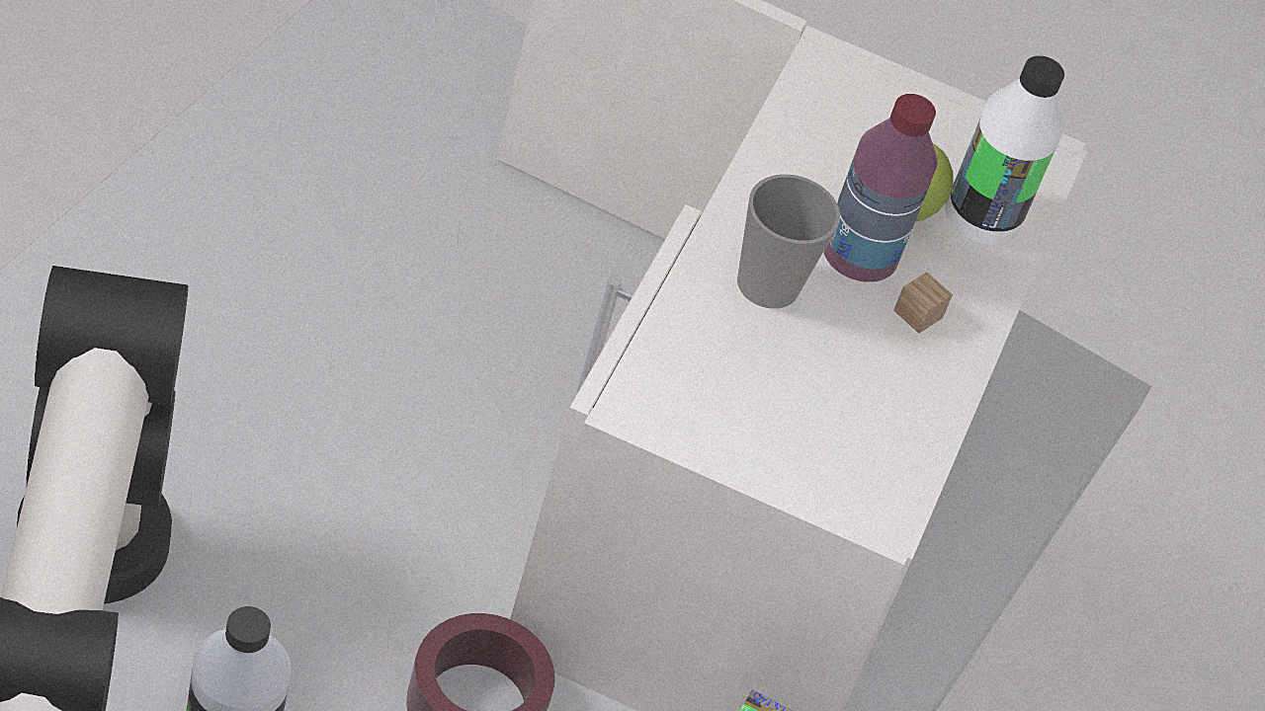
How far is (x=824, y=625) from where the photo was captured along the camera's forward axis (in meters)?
2.021

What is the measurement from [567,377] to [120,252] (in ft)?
1.277

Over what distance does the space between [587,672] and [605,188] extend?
0.504 metres

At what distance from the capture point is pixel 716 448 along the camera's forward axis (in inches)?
77.89

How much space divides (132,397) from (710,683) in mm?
483

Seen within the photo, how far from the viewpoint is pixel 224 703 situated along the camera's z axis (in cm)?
196.8

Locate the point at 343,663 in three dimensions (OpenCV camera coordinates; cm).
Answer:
(-22.0, 23.4, 215.5)

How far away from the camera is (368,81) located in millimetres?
2557

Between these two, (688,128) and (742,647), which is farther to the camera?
(688,128)

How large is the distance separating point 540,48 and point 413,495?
0.410m

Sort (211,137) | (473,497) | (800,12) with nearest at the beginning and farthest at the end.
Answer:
(473,497) < (211,137) < (800,12)

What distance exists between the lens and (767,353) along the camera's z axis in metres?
2.045

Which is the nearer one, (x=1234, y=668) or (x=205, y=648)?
(x=205, y=648)

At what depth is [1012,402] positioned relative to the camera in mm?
2458

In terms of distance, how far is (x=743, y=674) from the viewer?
6.879ft

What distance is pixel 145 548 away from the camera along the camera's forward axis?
2145 millimetres

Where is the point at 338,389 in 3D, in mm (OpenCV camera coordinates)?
(-241, 28, 2323)
